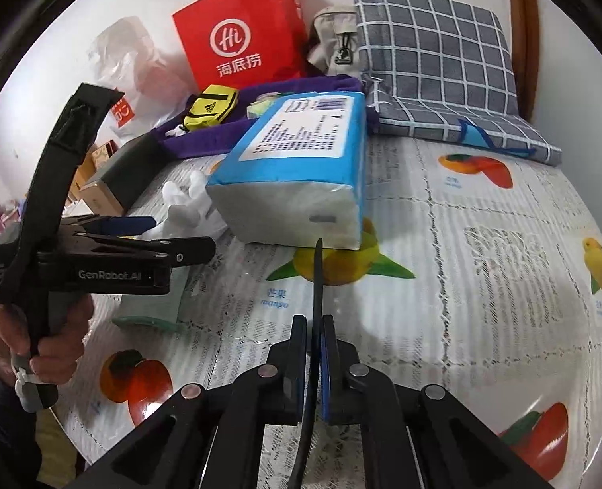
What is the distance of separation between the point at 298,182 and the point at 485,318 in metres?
0.13

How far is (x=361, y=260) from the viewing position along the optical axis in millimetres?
149

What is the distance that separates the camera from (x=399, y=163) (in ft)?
0.68

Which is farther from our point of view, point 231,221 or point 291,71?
point 291,71

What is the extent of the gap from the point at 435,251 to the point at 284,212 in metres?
0.10

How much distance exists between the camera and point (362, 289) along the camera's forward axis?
0.14m

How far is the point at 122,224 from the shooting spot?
176 millimetres

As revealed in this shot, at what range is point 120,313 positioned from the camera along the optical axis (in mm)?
146

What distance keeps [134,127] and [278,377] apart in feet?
2.00

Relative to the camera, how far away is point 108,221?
0.532 ft

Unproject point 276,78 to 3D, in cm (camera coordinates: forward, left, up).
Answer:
(39.0, 5.0, 31.7)

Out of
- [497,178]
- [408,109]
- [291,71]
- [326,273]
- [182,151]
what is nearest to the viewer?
[326,273]

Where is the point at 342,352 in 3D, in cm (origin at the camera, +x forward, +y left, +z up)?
(9.1, -1.6, -4.3)

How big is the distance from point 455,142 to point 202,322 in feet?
0.97

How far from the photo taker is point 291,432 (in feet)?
0.30

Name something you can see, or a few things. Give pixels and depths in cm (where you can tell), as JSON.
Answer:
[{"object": "checked pillow", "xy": [431, 57]}, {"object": "thin black strip", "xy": [317, 268], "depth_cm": 13.9}]

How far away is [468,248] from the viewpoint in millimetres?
137

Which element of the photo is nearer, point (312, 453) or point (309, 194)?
point (312, 453)
